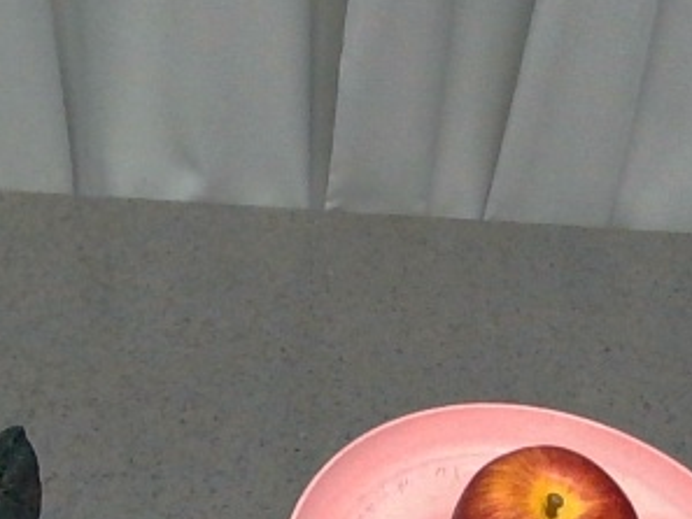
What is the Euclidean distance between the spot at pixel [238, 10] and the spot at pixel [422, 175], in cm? ~19 centimetres.
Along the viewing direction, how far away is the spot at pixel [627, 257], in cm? ~71 centimetres.
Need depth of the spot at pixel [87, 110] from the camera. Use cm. ~72 centimetres.
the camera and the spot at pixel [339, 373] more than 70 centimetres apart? No.
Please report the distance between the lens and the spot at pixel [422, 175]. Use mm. ~737 millimetres.
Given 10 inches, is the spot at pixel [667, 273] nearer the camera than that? No.
